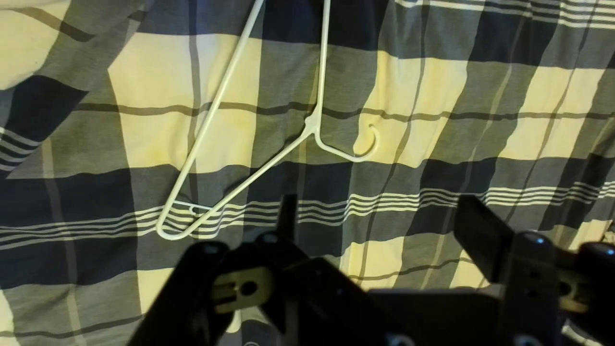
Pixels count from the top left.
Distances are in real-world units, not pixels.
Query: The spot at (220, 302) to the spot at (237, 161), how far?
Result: 33 centimeters
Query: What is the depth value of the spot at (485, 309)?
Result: 9 centimeters
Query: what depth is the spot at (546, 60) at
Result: 52 centimeters
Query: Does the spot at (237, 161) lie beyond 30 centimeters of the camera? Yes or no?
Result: Yes
